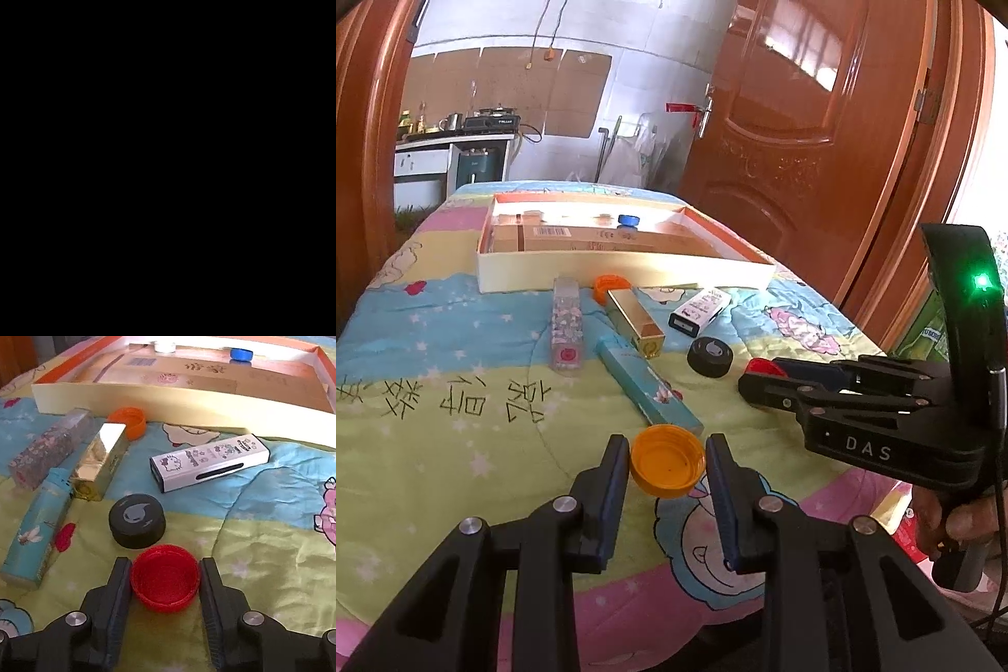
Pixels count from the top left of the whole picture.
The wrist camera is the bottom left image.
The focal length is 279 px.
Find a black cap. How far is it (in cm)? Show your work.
Position in the image: (138, 521)
Endpoints: (110, 529), (164, 513)
Size in pixels = sqrt((164 - 110)**2 + (529 - 513)**2) = 56 px
Real size ~ 2.9 cm
Depth = focal length * real size / size in pixels = 279 * 2.9 / 56 = 14.4 cm
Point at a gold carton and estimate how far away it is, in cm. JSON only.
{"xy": [100, 464], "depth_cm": 16.7}
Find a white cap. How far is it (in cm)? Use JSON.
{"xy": [163, 346], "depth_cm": 34.3}
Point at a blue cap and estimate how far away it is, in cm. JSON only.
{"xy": [241, 353], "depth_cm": 31.0}
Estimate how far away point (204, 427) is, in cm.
21.5
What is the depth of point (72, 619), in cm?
7.7
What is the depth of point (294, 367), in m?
0.31
